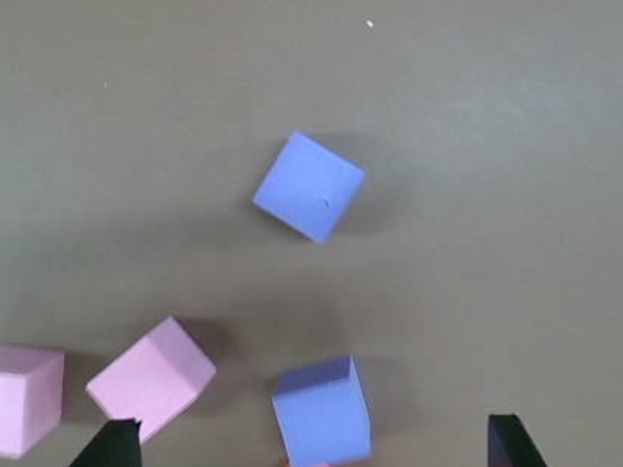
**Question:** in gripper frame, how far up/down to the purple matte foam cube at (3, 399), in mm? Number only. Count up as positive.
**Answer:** -114

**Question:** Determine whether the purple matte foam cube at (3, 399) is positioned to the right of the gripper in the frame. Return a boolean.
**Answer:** False

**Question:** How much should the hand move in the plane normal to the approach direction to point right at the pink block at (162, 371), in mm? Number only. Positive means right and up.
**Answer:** -128, -90

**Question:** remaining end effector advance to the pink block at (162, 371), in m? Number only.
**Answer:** 0.263

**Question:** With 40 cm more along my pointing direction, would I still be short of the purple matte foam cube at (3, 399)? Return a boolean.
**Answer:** False

